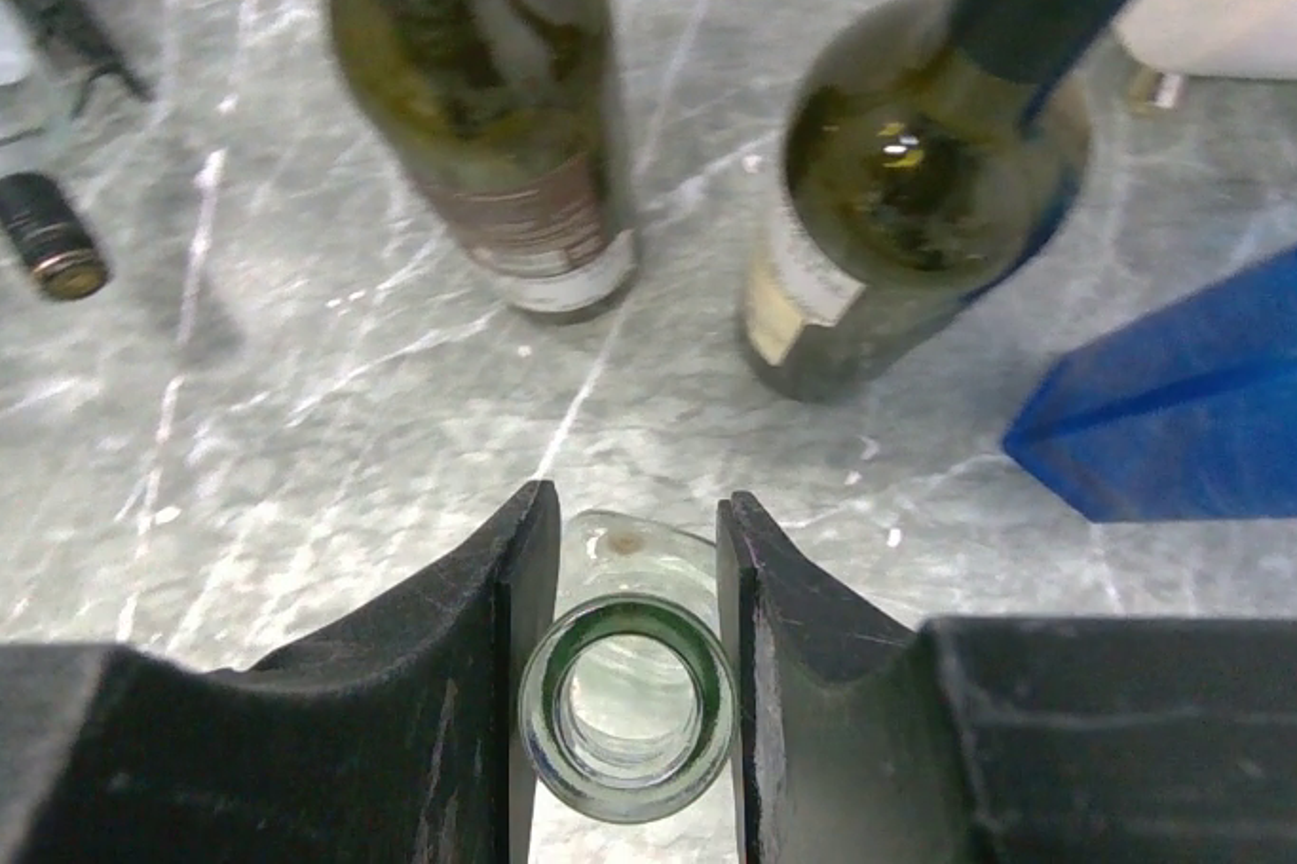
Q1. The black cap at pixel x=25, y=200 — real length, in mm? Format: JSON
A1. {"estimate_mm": 55}

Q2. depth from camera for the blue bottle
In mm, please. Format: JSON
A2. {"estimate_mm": 214}

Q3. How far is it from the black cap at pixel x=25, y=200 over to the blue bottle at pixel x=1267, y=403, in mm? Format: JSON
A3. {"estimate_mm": 441}

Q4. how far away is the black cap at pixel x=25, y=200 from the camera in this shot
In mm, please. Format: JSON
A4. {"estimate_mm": 329}

